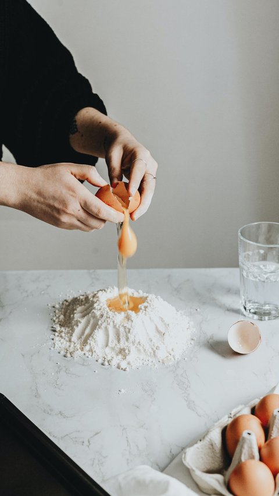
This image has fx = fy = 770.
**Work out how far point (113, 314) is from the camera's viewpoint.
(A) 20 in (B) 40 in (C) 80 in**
B

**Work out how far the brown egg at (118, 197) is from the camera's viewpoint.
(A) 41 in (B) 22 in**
A

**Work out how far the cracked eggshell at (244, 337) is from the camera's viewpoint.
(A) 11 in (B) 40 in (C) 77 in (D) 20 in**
B

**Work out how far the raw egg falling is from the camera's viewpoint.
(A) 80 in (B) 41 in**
B

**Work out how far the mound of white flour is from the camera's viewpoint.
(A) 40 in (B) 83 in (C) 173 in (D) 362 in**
A

